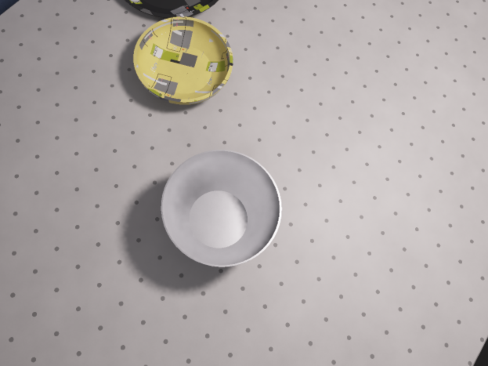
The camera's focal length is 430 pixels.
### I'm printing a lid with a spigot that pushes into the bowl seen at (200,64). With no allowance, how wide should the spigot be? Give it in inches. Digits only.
4

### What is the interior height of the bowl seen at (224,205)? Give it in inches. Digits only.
2

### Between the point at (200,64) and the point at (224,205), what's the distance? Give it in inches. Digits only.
7

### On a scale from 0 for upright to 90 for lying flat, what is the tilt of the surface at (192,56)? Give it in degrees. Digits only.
90

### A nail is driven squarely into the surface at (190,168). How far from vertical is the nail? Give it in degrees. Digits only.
75

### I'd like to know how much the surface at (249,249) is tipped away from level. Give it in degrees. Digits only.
63

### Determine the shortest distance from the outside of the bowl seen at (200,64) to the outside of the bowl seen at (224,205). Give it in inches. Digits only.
3

